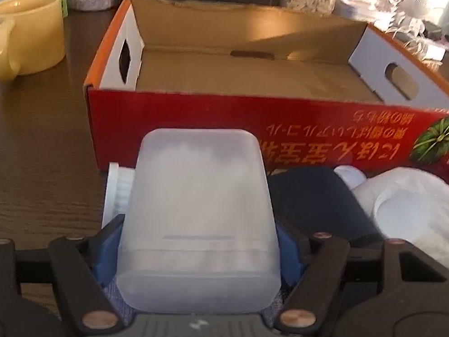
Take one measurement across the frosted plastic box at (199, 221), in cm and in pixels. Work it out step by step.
True span ≈ 5.5 cm
Edges: (124, 221), (274, 221)
Span in pixels = 274 - 124 = 150 px
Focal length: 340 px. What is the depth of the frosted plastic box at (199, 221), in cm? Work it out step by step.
Distance = focal length · true span / span in pixels = 340 · 5.5 / 150 = 12.5 cm
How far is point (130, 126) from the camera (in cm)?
21.6
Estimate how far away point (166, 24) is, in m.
0.400
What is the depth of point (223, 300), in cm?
10.5
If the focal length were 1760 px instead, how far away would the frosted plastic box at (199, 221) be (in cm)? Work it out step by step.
Distance = focal length · true span / span in pixels = 1760 · 5.5 / 150 = 64.5 cm
